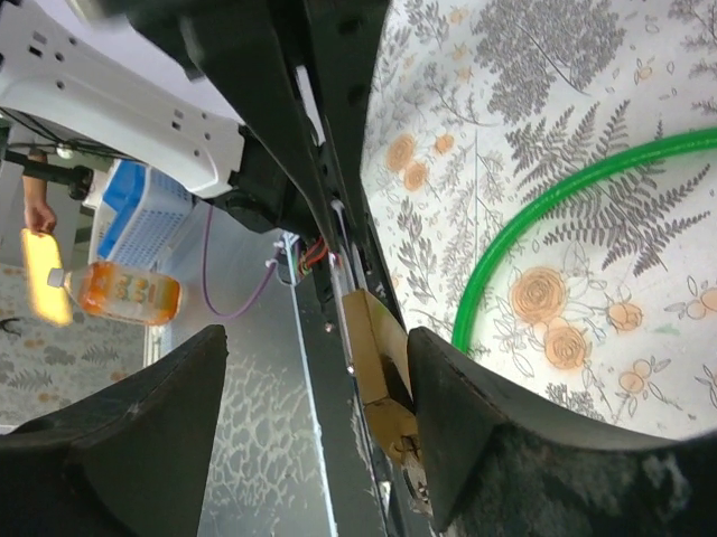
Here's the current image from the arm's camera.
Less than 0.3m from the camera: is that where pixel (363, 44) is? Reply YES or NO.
YES.

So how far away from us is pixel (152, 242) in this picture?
About 0.906m.

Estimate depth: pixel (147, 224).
About 0.854m.

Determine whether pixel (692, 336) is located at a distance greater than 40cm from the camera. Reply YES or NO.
NO.

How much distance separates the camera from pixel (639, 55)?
About 0.335m.

